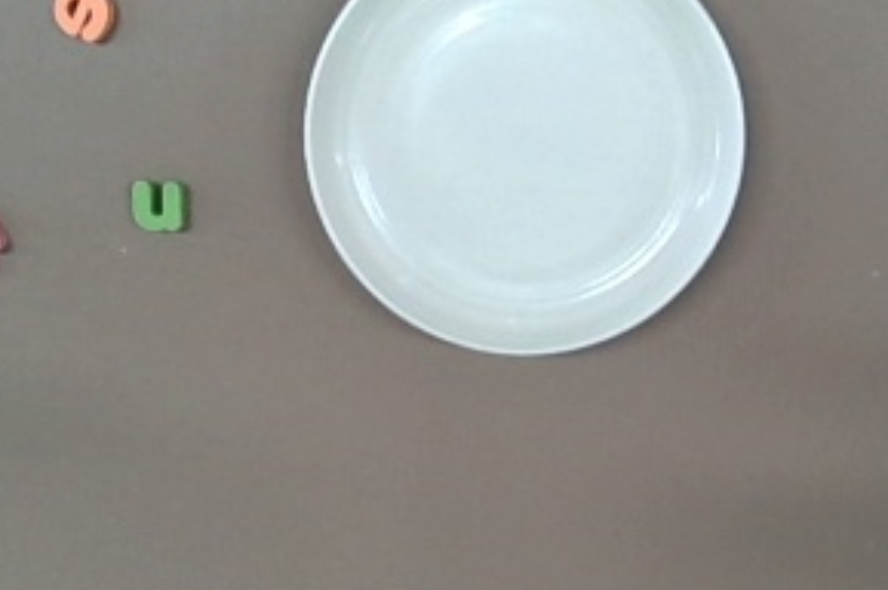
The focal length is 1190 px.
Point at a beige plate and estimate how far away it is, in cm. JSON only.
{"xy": [526, 133], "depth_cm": 55.6}
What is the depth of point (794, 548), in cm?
59.8
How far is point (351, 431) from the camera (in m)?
0.596
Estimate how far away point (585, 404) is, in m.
0.587
